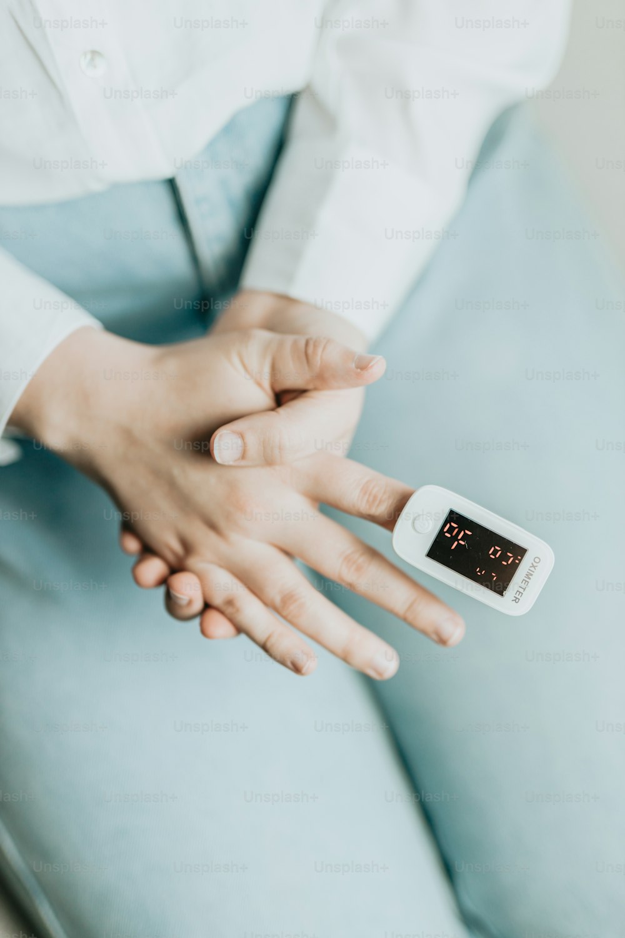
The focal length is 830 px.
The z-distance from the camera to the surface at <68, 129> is 0.303 metres.
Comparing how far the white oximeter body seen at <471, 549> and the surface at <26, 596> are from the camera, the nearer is the white oximeter body seen at <471, 549>.
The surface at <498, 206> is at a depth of 0.376 metres.
